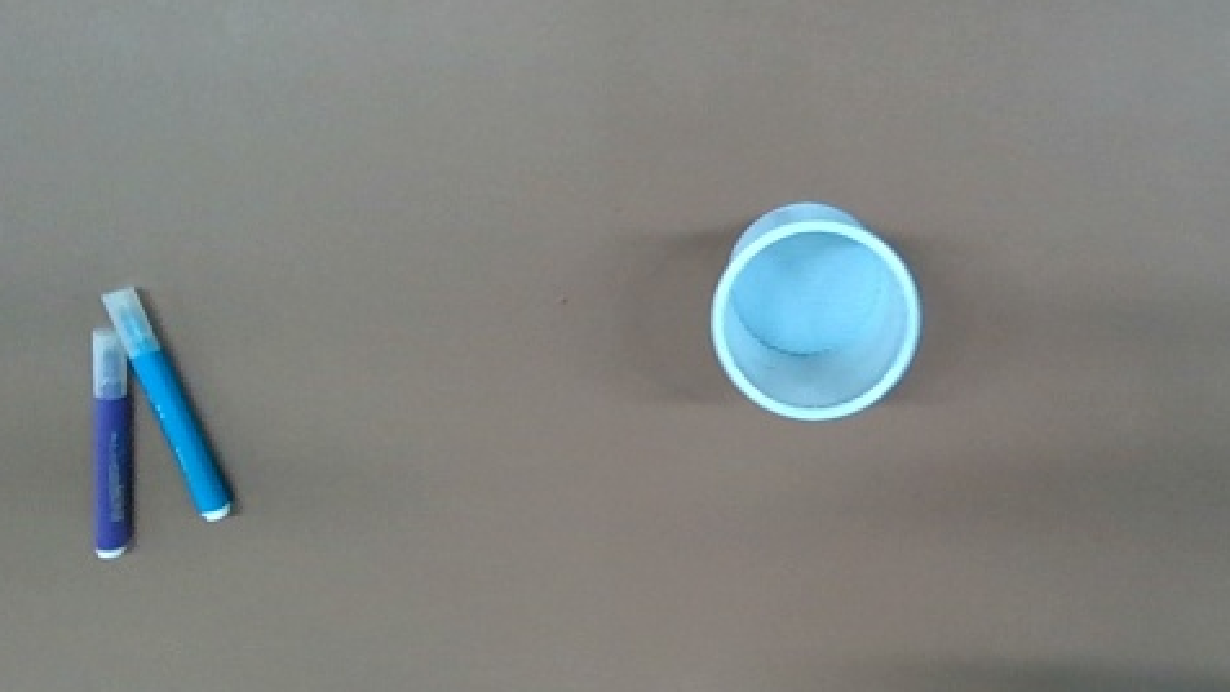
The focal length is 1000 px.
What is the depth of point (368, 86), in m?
0.486
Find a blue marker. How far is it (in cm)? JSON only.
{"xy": [153, 370], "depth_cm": 52.1}
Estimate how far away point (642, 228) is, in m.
0.511
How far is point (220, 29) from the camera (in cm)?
47.7
